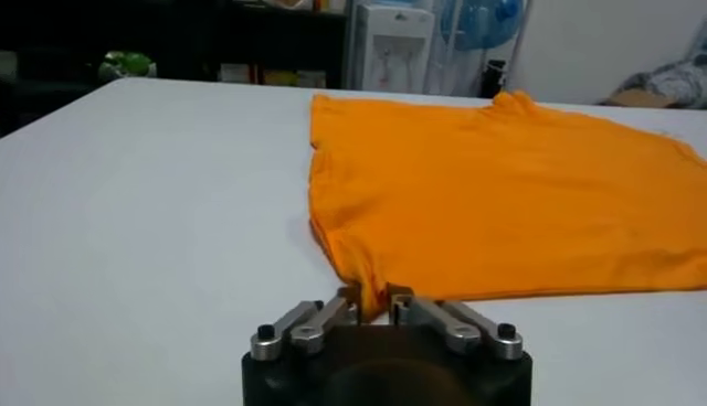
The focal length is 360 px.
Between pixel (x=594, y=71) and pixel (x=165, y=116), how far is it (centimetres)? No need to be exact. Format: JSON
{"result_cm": 251}
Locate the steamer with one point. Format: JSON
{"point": null}
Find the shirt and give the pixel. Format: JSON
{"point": [497, 192]}
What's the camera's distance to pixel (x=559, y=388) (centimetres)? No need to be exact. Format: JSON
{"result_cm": 18}
